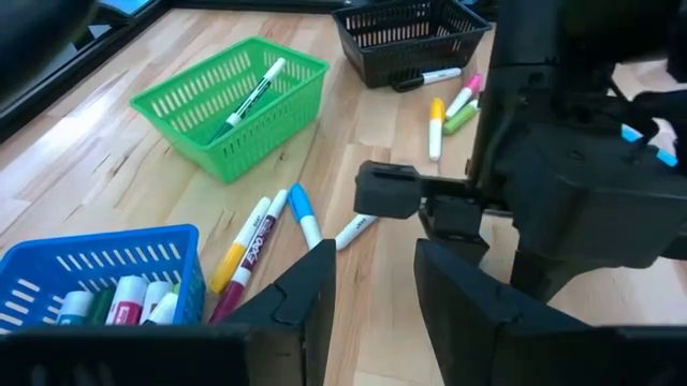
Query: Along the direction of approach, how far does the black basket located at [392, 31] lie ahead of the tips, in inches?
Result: About 16.1 inches.
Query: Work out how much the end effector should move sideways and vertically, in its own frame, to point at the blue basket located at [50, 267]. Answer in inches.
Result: 7.7 inches left, 2.4 inches down.
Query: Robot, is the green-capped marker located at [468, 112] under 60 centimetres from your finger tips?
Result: Yes.
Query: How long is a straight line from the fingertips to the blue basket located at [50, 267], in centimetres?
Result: About 22.4 centimetres.
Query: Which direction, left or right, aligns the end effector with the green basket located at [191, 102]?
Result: Left.
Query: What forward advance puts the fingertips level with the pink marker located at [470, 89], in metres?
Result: About 0.293 metres.
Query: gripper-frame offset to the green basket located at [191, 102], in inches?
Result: 6.5 inches left, 1.0 inches up, 10.2 inches forward.
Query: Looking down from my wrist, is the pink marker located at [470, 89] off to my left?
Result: No.
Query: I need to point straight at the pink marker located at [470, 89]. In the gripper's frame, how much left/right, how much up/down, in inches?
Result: 4.8 inches right, 1.4 inches up.
